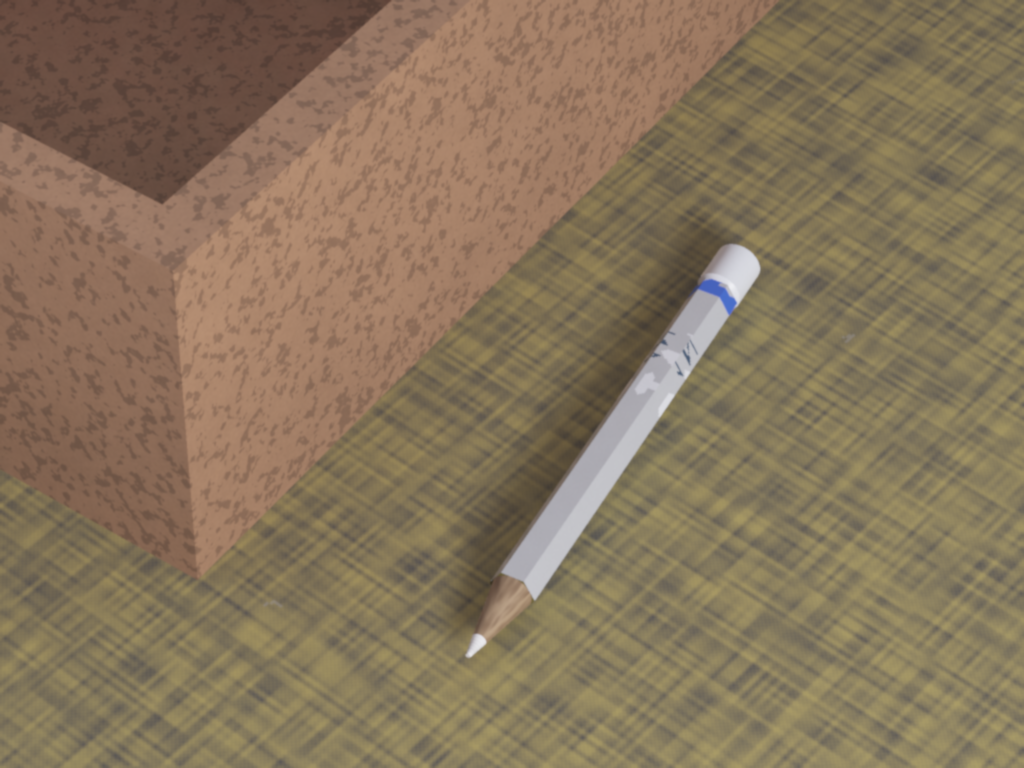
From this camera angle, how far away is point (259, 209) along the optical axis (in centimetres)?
57.2

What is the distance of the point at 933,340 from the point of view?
653 millimetres

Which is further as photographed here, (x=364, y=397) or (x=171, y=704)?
(x=364, y=397)

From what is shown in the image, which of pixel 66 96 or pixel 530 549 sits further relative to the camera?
pixel 66 96

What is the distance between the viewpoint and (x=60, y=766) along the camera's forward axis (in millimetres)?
582

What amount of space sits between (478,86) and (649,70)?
0.225ft

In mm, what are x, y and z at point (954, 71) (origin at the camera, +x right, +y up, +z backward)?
(89, 63, -705)

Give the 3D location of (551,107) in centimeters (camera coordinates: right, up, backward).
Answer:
(0.7, 5.1, -64.9)

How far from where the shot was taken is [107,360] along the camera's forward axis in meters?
0.584

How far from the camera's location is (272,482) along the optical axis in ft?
2.030

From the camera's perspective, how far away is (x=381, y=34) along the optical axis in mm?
596

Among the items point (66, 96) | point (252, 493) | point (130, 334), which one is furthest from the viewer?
point (66, 96)

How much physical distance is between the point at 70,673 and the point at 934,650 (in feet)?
0.482

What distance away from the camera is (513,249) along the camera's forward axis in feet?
2.173

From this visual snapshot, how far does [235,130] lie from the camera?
68.6 centimetres

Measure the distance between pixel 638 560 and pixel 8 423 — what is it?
11.3 cm

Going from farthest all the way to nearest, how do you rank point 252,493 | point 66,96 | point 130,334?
point 66,96 → point 252,493 → point 130,334

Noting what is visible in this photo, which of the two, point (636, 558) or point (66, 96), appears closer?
point (636, 558)

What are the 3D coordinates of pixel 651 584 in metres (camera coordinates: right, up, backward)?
(0.024, -0.035, -0.611)

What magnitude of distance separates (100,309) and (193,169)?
4.20 inches

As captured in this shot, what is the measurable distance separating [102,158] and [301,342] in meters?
0.094

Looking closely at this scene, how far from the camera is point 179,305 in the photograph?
0.563m

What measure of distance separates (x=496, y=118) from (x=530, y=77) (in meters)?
0.011
